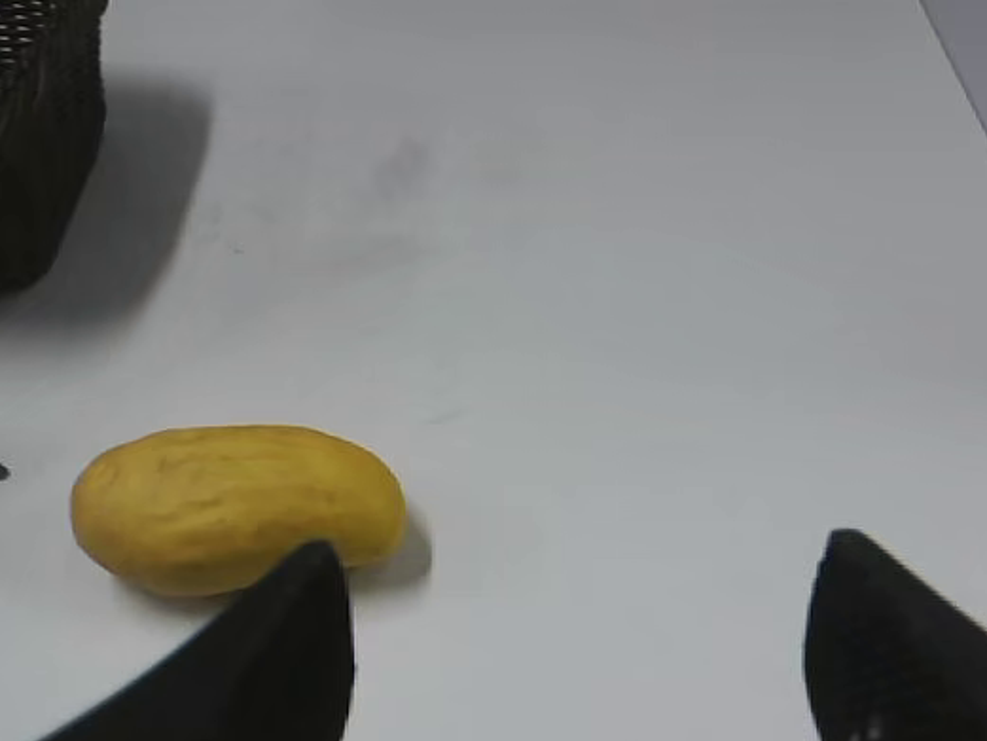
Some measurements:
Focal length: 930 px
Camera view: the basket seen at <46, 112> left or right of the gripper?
left

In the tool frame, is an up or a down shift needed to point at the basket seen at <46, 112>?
up

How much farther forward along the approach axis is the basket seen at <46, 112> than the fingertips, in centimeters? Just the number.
28.5

